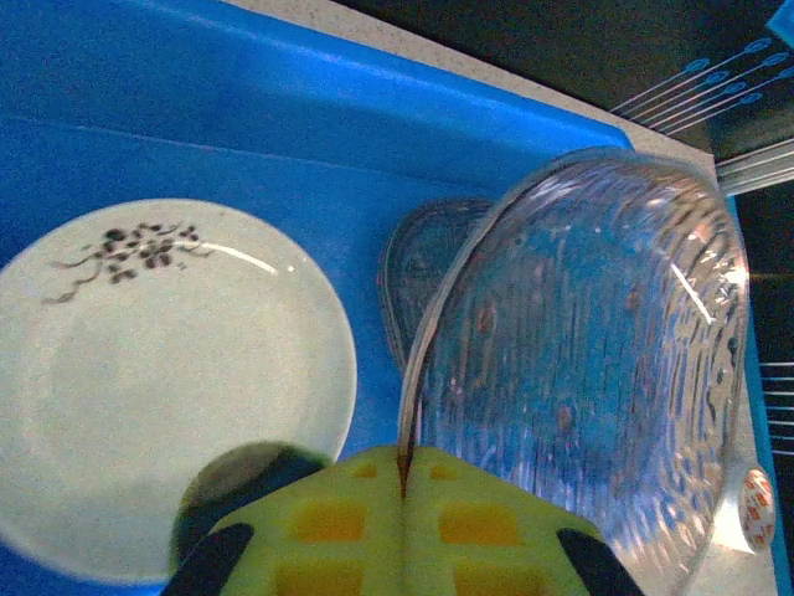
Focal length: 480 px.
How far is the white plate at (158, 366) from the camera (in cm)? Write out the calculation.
Real span ≈ 12.6 cm
Edge pixels: (178, 200), (178, 504)
Span in pixels = 504 − 200 = 304 px
Distance = focal length × real span / span in pixels = 480 × 12.6 / 304 = 19.9 cm
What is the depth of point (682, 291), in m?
0.169
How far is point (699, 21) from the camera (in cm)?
37.0
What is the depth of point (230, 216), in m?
0.211
